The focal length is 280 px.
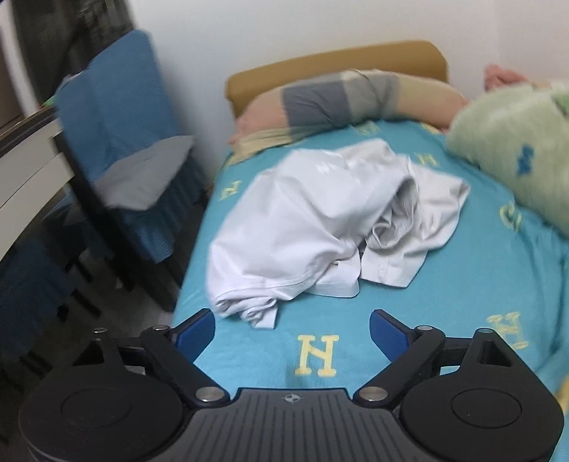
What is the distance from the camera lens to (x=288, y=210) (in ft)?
0.979

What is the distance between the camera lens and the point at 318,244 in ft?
0.944

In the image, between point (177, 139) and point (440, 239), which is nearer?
point (440, 239)

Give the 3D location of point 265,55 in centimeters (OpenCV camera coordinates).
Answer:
(-7.9, -69.3, 93.8)

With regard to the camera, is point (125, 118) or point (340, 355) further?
point (125, 118)

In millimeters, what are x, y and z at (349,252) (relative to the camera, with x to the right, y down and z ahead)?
(72, 24, 300)

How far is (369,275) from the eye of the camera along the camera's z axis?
0.933 feet

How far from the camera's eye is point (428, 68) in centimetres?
80.9

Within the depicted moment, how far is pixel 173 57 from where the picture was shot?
943 mm

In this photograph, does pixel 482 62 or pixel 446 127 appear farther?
pixel 482 62

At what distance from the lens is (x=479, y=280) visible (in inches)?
10.08

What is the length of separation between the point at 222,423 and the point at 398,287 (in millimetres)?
269

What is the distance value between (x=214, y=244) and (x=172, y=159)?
25.13 inches

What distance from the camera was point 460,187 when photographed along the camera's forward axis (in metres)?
0.330

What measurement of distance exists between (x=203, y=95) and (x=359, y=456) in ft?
4.063

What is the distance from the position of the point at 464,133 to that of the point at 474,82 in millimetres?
853

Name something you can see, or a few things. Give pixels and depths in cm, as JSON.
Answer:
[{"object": "headboard", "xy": [339, 64], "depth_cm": 84.5}, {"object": "bed", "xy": [421, 307], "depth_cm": 25.4}]

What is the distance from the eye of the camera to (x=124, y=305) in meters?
0.980
